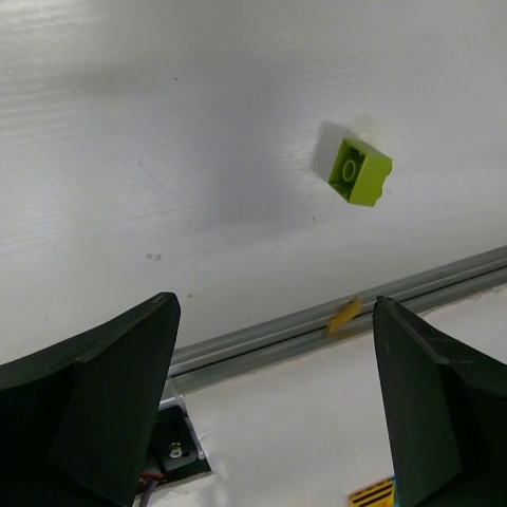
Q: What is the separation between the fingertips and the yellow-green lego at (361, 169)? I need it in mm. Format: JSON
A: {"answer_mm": 125}
